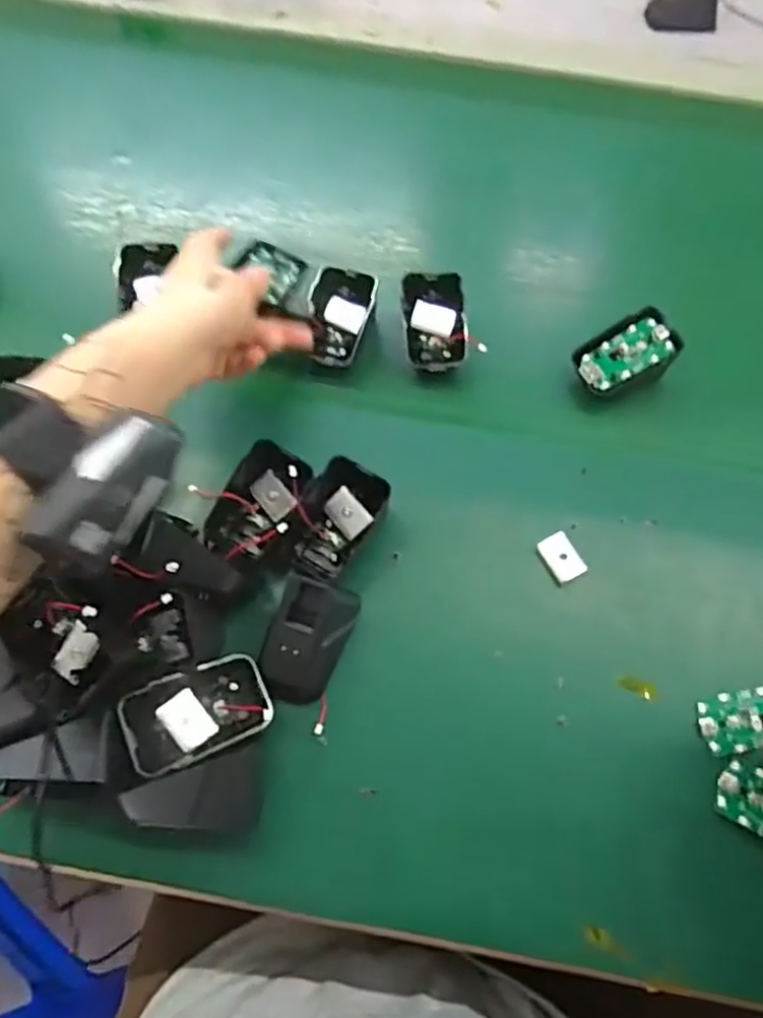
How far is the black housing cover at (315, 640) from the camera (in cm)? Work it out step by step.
Opposite edges: (329, 583), (277, 700)
Real size ≈ 7.1 cm
Size in pixels = √((329 - 277)² + (700 - 583)²) = 128 px
Focal length ≈ 670 px
Distance = focal length × real size / size in pixels = 670 × 7.1 / 128 = 37.2 cm
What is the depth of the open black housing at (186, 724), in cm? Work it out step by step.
Opposite edges: (124, 743), (267, 688)
Real size ≈ 8.1 cm
Size in pixels = √((267 - 124)² + (743 - 688)²) = 153 px
Distance = focal length × real size / size in pixels = 670 × 8.1 / 153 = 35.5 cm
